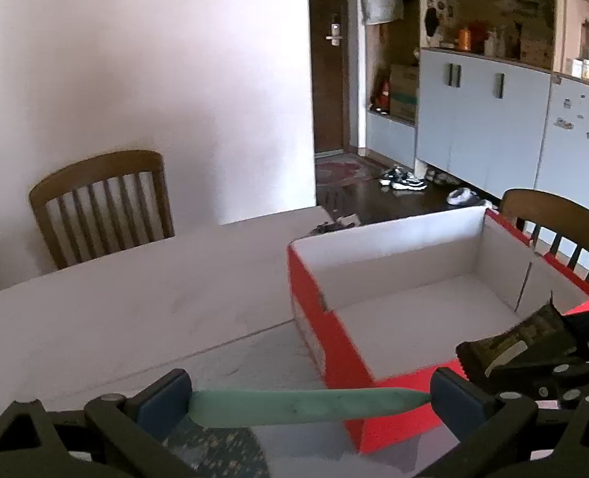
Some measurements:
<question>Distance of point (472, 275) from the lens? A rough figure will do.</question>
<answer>~0.5 m.</answer>
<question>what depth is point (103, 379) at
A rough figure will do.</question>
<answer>~0.4 m.</answer>
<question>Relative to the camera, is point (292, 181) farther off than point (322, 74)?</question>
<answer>No.</answer>
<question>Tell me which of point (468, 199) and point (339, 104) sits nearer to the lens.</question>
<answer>Point (468, 199).</answer>
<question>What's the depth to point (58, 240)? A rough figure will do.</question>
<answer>~1.1 m.</answer>
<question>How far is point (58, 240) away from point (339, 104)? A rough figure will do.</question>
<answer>~2.6 m.</answer>
